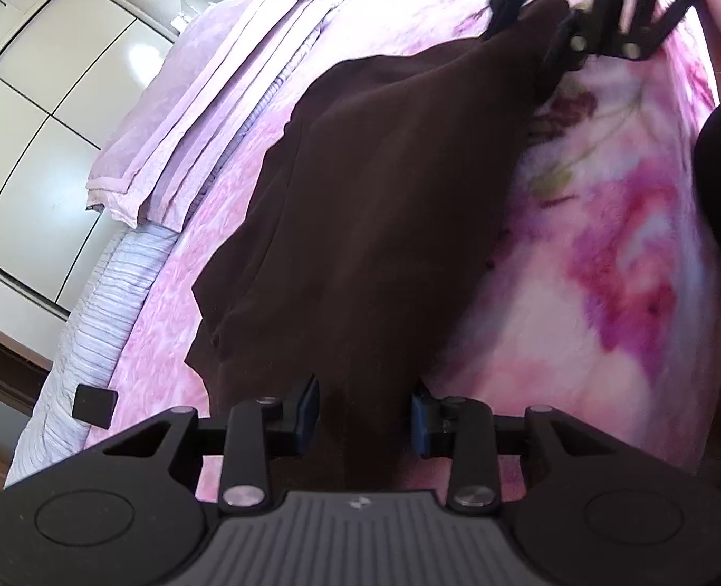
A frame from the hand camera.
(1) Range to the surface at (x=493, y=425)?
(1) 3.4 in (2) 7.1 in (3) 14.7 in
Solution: 1
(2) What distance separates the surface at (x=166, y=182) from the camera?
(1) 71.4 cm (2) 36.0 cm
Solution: 1
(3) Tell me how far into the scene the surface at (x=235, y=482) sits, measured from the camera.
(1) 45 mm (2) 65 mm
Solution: 2
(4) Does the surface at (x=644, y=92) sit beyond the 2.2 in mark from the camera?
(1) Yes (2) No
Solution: 1
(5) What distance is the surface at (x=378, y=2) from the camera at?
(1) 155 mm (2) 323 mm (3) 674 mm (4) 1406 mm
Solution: 3
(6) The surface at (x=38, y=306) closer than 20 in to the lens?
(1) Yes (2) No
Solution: 2
